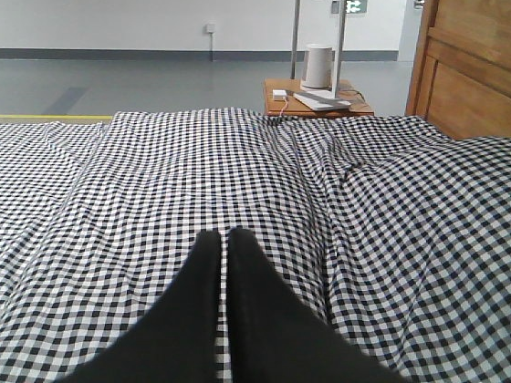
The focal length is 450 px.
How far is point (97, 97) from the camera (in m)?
3.590
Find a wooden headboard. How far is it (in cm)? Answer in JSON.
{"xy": [469, 55], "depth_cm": 117.7}
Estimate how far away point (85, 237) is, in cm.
80.9
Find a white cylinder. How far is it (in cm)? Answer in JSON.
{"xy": [318, 66], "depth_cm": 190.2}
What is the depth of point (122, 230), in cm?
83.1
